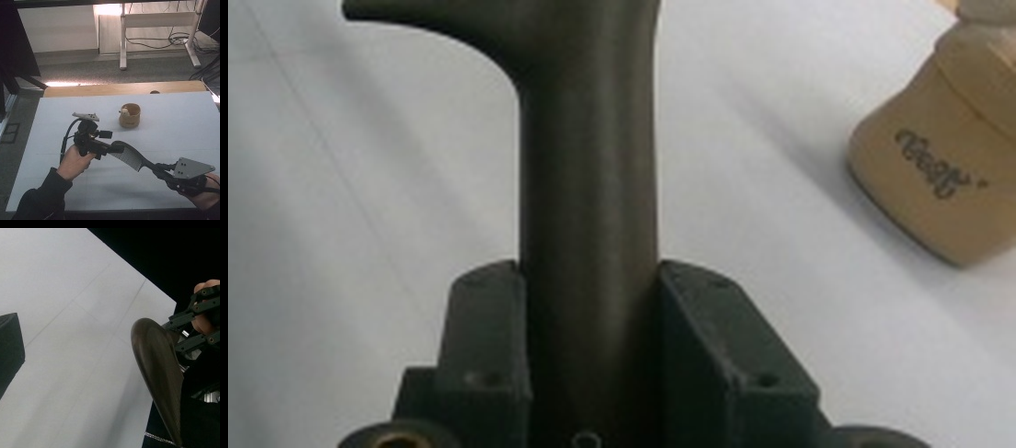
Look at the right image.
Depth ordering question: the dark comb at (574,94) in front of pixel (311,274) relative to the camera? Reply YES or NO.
YES
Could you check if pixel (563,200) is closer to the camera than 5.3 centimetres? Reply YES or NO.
NO
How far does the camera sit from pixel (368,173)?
27.3 centimetres
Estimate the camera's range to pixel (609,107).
9.2 centimetres
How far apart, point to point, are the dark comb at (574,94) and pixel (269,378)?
16.1 centimetres
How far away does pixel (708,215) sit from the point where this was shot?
31.2 centimetres
